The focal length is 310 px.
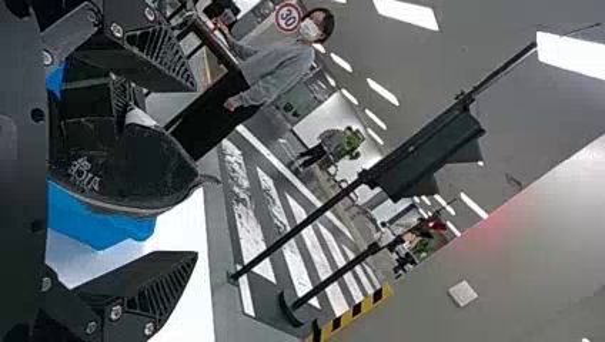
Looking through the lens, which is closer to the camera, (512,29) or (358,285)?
(512,29)

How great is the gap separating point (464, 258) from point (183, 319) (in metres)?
2.070

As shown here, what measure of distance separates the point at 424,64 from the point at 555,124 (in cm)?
205.0

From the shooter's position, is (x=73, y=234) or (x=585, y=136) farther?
(x=585, y=136)

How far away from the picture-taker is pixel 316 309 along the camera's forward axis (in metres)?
3.013

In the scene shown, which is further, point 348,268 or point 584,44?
point 348,268

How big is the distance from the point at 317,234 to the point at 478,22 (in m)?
3.608

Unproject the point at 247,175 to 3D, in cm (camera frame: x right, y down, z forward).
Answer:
(-77.9, 8.3, 404.6)

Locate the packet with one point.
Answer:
(129, 171)

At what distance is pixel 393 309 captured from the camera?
214.9cm

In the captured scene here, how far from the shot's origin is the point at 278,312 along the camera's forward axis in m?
2.401

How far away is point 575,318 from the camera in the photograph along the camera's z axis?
5.789 ft

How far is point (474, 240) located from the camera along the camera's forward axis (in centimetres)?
212.5

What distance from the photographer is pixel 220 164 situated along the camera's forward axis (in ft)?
11.482

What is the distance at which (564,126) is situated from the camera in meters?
2.589

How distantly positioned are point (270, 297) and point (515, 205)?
6.259 feet

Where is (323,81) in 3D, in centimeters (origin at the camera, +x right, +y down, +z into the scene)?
(41.8, -232.1, 818.7)

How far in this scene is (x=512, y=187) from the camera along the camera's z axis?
167.18 inches
